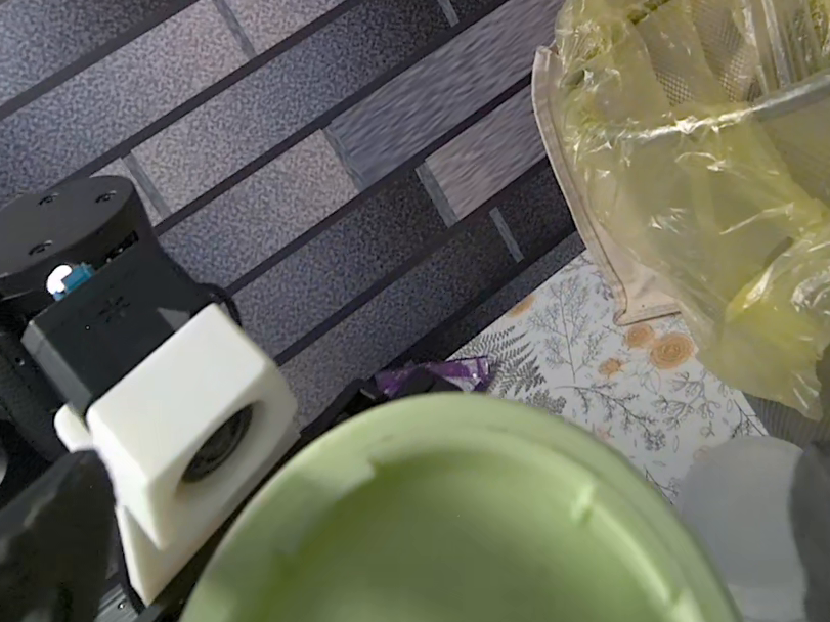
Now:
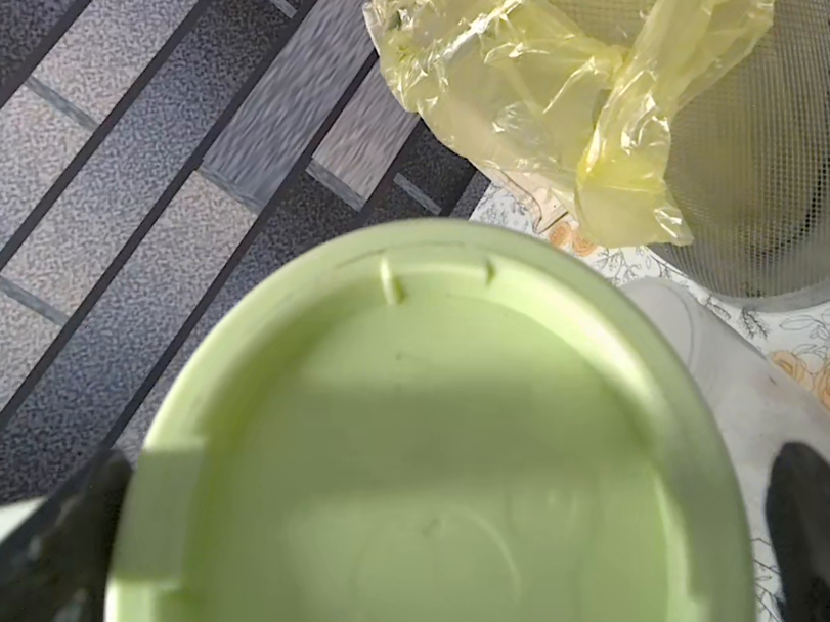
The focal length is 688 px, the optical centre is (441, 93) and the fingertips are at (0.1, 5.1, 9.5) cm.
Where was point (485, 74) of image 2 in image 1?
[667, 170]
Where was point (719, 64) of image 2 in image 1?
out of view
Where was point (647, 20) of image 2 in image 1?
out of view
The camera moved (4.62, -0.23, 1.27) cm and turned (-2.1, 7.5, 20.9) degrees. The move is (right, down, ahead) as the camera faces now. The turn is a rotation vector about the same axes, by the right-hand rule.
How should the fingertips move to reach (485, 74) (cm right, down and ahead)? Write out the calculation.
Match in image 1: (667, 170)
Lens distortion: small
Corrected for the turn = (667, 170) rotated by (2.1, -7.5, -20.9) degrees = (580, 76)
Disparity in x = 580 − 485 = 95 px
Pixels from centre = 580 − 441 = 139 px
Depth = (focal length × move right − pixels from centre × move ahead) ÷ disparity = (688 × 4.62 − 139 × 1.27) ÷ 95 = (3178.56 − 176.53) ÷ 95 = 3002.03 ÷ 95 = 31.6 cm
Right of the camera = (x − centre x) × depth ÷ focal length = (485 − 441) × 31.6 ÷ 688 = 2.0 cm
Down from the camera = (y − centre y) × depth ÷ focal length = (74 − 93) × 31.6 ÷ 688 = -0.9 cm
From the fingertips = (right, down, depth) − fingertips = (2.0, -0.9, 31.6) − (0.1, 5.1, 9.5) = (1.9, -6.0, 22.1) cm
Between the fingers? no
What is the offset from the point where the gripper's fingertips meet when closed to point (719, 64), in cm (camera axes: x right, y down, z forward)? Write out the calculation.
Match in image 1: out of view, so can't triangulate
Depth by eye ≈ 29.0 cm
Right of the camera = (x − centre x) × depth ÷ focal length = (719 − 441) × 29.0 ÷ 688 = 11.7 cm
Down from the camera = (y − centre y) × depth ÷ focal length = (64 − 93) × 29.0 ÷ 688 = -1.2 cm
From the fingertips = (right, down, depth) − fingertips = (11.7, -1.2, 29.0) − (0.1, 5.1, 9.5) = (11.6, -6.3, 19.5) cm
Between the fingers? no
